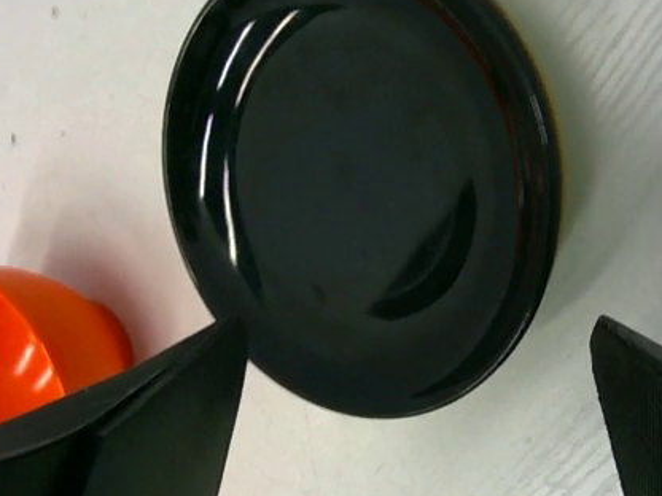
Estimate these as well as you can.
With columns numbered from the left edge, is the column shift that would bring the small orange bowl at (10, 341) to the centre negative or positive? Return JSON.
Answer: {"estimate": "positive"}
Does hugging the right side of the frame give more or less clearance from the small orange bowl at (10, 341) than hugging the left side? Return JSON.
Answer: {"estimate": "more"}
